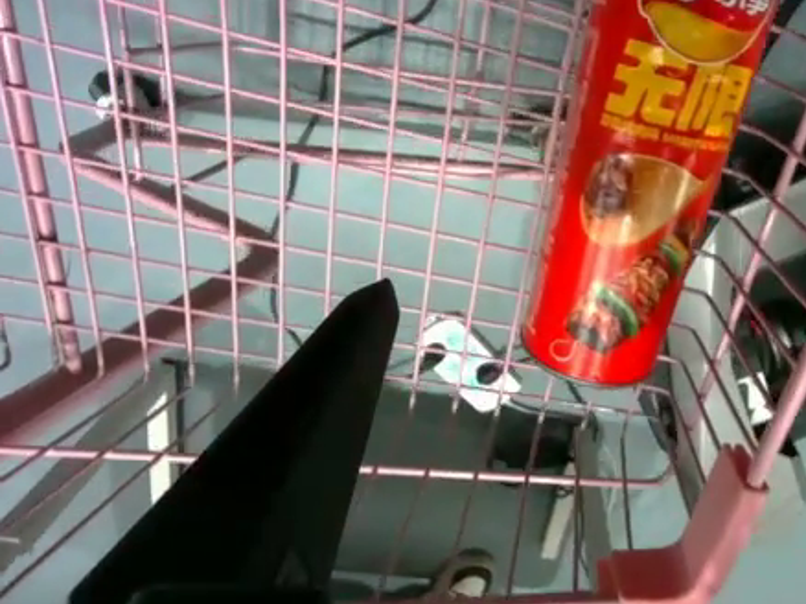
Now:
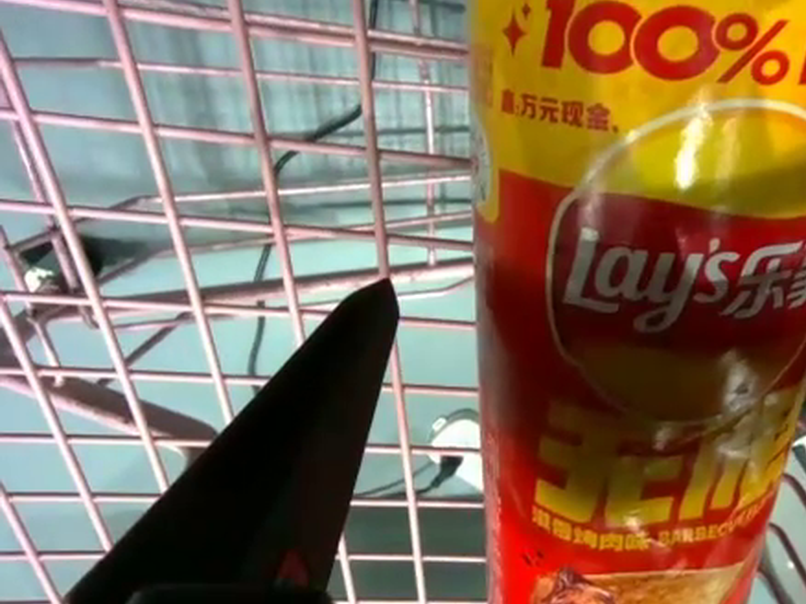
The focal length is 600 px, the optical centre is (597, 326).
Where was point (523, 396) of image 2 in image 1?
[615, 42]
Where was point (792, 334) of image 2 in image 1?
[746, 29]
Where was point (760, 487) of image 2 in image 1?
[718, 129]
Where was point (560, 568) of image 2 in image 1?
[608, 152]
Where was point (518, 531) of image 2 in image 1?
[590, 135]
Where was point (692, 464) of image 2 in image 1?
[688, 89]
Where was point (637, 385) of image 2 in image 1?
[675, 33]
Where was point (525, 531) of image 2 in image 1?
[594, 133]
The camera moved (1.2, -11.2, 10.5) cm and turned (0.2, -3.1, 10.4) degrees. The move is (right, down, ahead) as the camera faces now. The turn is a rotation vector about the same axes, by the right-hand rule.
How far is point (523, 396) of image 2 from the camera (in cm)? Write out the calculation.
Same point in image 1: (615, 42)
Lens distortion: small
Without the rotation = (615, 42) rotated by (-0.2, 3.1, -10.4) degrees = (596, 43)
Parallax in y = 43 - 396 = -353 px
Pixels from centre = 43 - 326 = -283 px
Depth = (focal length * move down - pixels from centre * move ahead) / parallax = (600 * (-11.2) - (-283) * 10.5) / (-353) = (-6720 - (-2971.5)) / (-353) = -3748.5 / (-353) = 10.6 cm
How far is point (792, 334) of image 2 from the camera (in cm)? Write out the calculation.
Same point in image 1: (746, 29)
Lens distortion: small
Without the rotation = (746, 29) rotated by (-0.2, 3.1, -10.4) degrees = (724, 3)
Parallax in y = 3 - 334 = -331 px
Pixels from centre = 3 - 326 = -323 px
Depth = (focal length * move down - pixels from centre * move ahead) / parallax = (600 * (-11.2) - (-323) * 10.5) / (-331) = (-6720 - (-3391.5)) / (-331) = -3328.5 / (-331) = 10.1 cm
